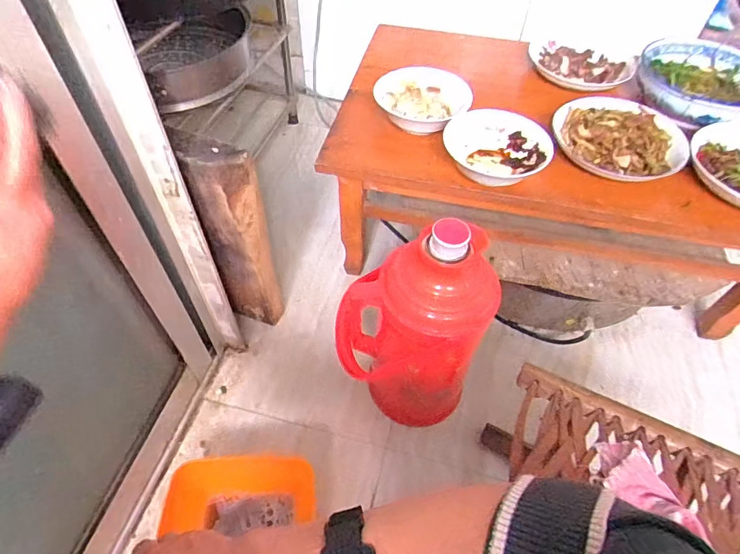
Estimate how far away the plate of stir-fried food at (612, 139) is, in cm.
74.2
